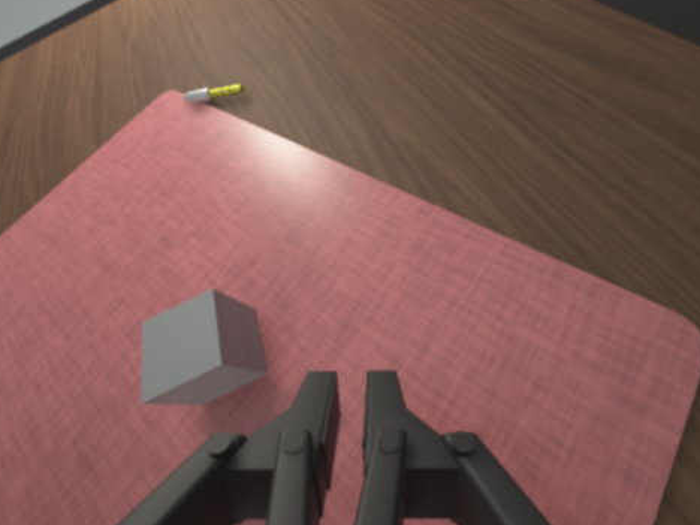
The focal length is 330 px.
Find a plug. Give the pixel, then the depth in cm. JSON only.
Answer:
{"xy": [211, 94], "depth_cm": 27.4}

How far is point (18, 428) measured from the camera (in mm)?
206

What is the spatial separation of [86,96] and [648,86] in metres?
0.49

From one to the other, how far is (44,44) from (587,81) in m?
0.65

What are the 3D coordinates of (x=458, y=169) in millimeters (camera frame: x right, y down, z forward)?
(64, -55, 179)

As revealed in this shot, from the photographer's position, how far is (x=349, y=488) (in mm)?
140

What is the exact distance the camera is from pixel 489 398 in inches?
5.24

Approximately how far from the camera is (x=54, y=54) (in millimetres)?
434

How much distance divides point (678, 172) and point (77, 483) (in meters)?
0.32

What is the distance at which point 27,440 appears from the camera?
201 millimetres

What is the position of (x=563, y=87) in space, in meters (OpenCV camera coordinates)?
(0.132, -0.108, 0.177)

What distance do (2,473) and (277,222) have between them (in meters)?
0.18

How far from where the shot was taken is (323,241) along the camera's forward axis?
189 millimetres

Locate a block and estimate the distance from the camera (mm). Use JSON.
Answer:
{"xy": [201, 350], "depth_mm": 145}

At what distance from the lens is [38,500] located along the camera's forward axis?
0.18m

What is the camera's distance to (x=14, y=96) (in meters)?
0.41
